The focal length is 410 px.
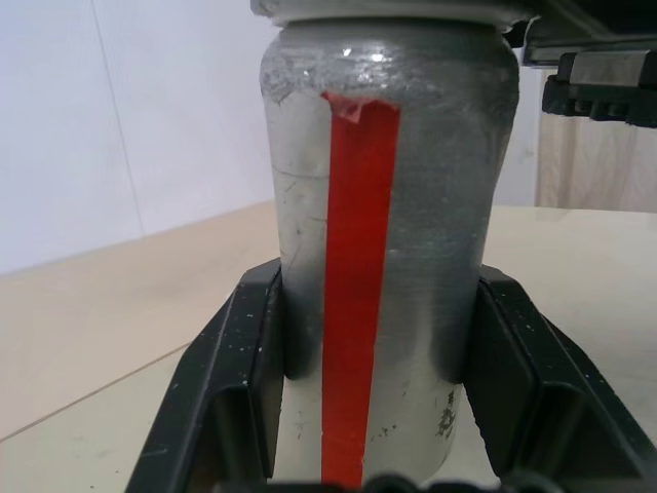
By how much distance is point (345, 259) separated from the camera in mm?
66

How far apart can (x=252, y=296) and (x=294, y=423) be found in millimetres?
33

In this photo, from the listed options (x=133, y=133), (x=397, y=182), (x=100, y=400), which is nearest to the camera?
(x=397, y=182)

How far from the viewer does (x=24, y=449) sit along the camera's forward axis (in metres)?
0.208

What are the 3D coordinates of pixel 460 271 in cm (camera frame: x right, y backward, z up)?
(2.3, -7.0, -0.4)

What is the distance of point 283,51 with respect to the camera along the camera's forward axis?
2.50 inches

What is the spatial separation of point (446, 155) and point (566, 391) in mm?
40

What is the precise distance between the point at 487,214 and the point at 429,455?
0.056m

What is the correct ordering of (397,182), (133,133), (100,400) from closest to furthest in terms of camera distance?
(397,182) < (100,400) < (133,133)

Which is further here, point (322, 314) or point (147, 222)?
point (147, 222)

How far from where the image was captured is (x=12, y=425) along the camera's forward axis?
0.226 meters

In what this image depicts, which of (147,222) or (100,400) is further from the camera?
(147,222)

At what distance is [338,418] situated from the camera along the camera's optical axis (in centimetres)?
8.1

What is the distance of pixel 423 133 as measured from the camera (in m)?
0.059

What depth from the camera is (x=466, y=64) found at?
0.191 ft

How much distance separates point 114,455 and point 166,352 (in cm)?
9.5

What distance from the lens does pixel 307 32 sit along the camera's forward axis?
0.062 metres

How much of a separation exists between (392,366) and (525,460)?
0.026m

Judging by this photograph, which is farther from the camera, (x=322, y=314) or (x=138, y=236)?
(x=138, y=236)

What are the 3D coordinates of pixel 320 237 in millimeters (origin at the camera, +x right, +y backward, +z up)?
(-1, -67, 2)

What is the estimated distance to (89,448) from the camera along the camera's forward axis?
0.206 m

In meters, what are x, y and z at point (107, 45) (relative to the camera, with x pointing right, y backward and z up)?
(-0.306, -0.552, 0.280)

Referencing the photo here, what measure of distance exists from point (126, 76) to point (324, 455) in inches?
25.40
